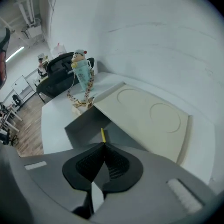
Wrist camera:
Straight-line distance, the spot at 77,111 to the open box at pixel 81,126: 0.08 m.
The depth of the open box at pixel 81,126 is 0.19 m.
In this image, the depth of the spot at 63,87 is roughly 0.41 m.
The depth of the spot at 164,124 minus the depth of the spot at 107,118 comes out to -0.09 m.
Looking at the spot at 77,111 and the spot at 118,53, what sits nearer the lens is the spot at 77,111.
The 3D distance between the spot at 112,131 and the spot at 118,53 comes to 0.47 m.
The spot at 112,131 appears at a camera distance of 0.19 m.
